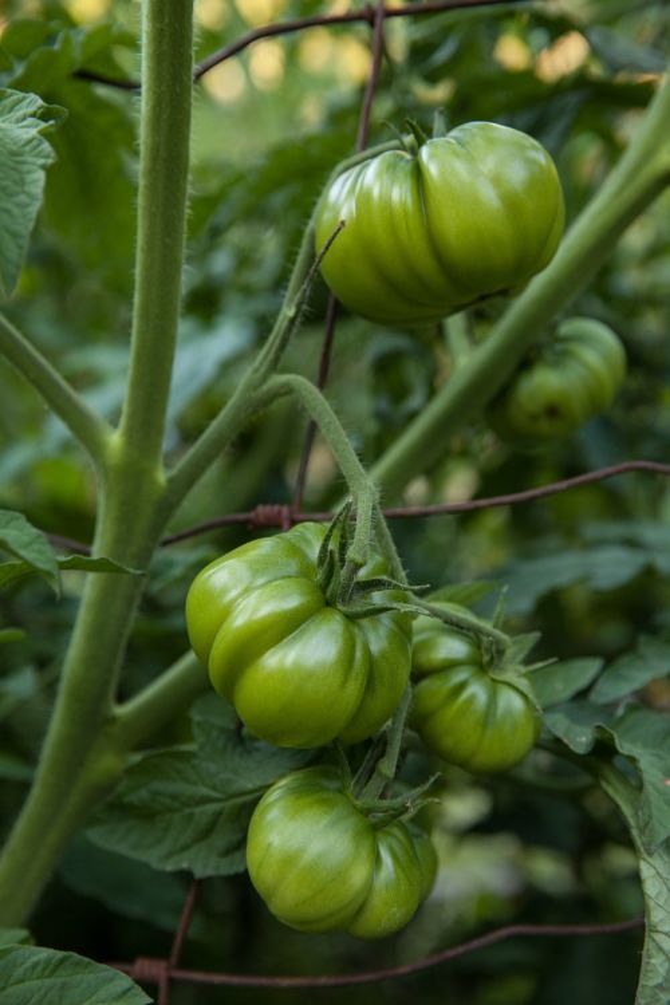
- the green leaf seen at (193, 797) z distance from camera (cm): 50.9
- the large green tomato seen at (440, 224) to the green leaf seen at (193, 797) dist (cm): 18.7
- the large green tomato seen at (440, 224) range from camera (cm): 47.0
